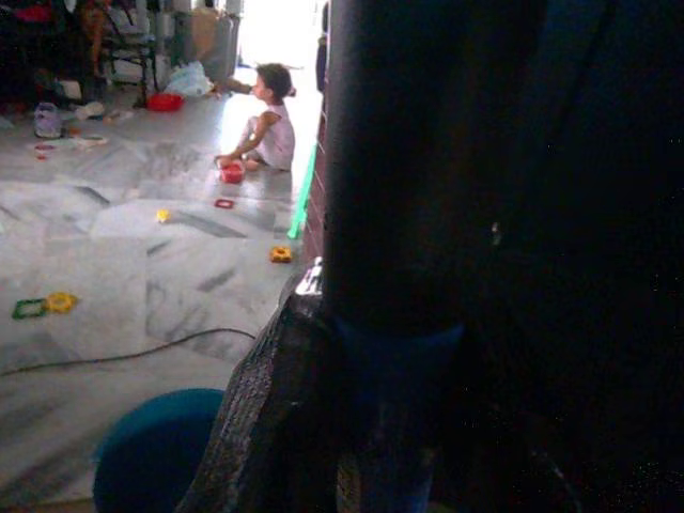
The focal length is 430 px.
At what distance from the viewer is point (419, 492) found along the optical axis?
86mm

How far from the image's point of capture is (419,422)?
0.244 ft

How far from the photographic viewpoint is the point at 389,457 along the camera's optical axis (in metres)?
0.08

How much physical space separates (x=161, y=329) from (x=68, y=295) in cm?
31.9

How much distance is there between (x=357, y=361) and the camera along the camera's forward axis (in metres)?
0.07

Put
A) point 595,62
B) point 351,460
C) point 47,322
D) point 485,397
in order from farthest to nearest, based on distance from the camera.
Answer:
1. point 47,322
2. point 595,62
3. point 351,460
4. point 485,397

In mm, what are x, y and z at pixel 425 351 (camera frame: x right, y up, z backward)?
(13, -15, -66)

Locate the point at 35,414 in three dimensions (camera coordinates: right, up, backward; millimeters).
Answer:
(-669, -359, -967)

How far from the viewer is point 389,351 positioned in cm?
6.6

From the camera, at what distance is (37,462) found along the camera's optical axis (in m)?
0.89

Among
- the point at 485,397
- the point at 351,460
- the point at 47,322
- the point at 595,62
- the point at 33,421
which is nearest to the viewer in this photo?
the point at 485,397

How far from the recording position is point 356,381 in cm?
7.1

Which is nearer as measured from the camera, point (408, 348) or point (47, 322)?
point (408, 348)

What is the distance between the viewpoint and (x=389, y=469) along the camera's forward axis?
80 millimetres

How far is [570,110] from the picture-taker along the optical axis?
52.1cm

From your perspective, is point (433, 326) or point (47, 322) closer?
point (433, 326)

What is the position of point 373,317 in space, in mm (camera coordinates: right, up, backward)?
(5, -10, -64)

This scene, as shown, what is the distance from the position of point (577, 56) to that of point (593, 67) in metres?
0.02

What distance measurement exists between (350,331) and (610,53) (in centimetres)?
56.8

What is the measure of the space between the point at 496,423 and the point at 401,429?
20 mm

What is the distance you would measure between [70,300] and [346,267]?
1.46 m

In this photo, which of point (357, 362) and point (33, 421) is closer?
point (357, 362)
